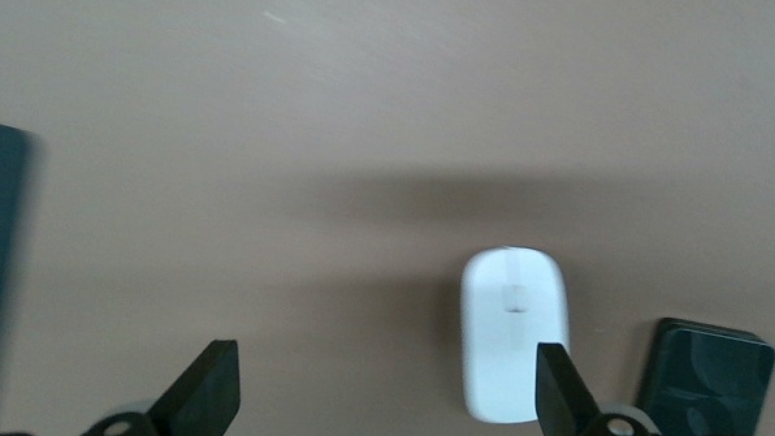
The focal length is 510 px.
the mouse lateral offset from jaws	right: 0.068 m
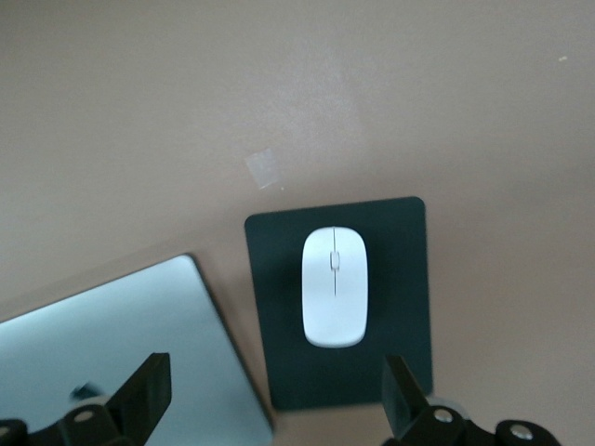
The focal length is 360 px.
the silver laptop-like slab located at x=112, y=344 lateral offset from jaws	left: 0.168 m
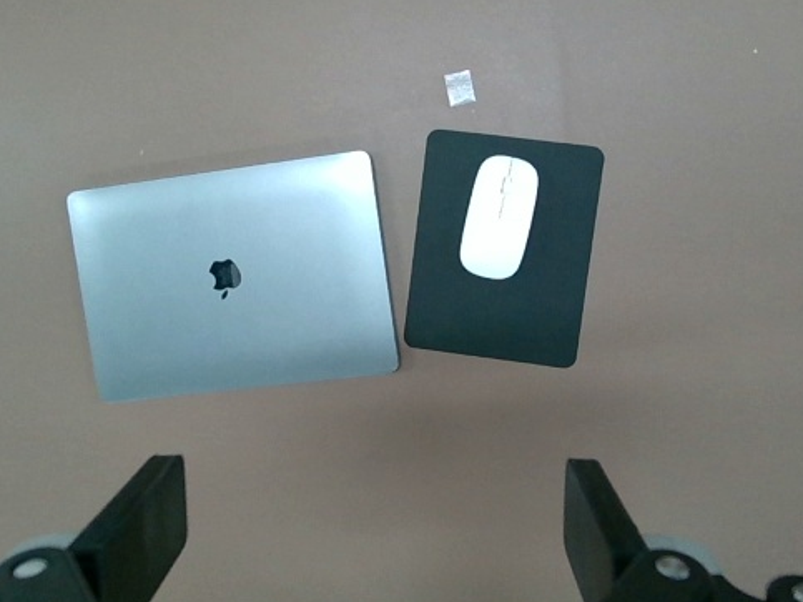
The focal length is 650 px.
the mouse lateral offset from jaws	right: 0.085 m
